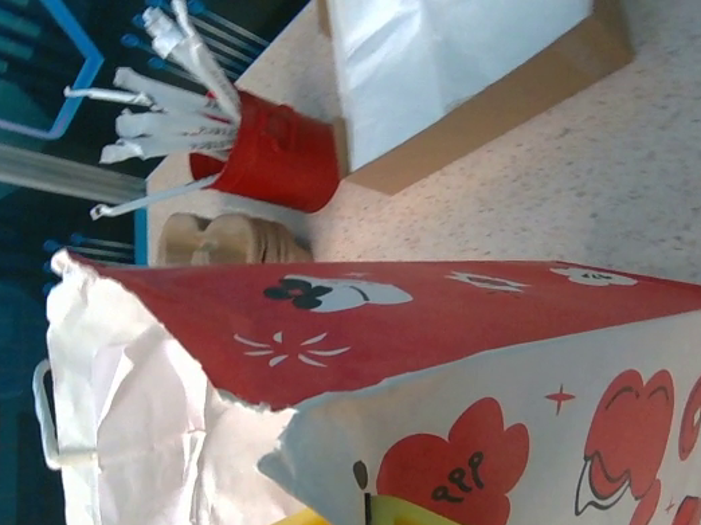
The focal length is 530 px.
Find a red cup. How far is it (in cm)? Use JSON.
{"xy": [282, 160], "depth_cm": 46.2}
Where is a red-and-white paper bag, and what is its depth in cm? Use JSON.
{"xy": [548, 403], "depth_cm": 12.1}
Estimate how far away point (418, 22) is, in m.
0.38
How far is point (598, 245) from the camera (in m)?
0.32
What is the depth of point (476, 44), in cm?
34.1
